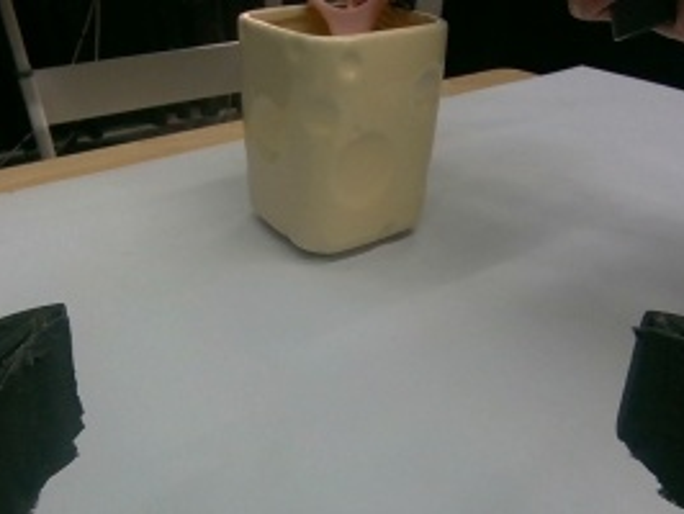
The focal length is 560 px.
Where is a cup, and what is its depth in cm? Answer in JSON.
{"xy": [338, 91], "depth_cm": 24.4}
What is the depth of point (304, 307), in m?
0.270
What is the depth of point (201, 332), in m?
0.255
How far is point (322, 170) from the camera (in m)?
0.267
